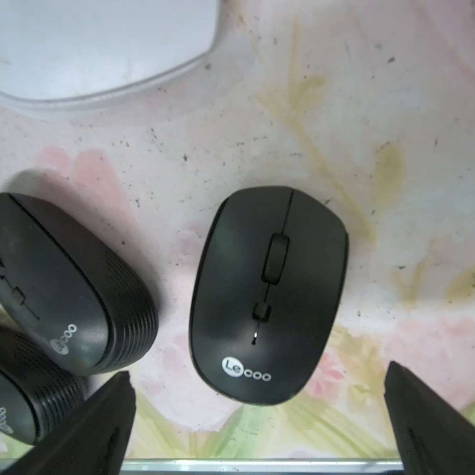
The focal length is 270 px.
[request] Listing them left to right as the camera sees them, which should I name first, the white mouse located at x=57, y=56 or the logo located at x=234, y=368?
A: the white mouse B: the logo
[reply] A
[request] When the logo is spotted before the white mouse during a straight side-to-side glance across the photo, toward which side, left or right, is the glance moving?
A: right B: left
[reply] B
[request] Treating the picture as a map oriented with south at the top, which is further south: the white mouse or the black oval plastic mice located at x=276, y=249?
A: the white mouse B: the black oval plastic mice
[reply] A
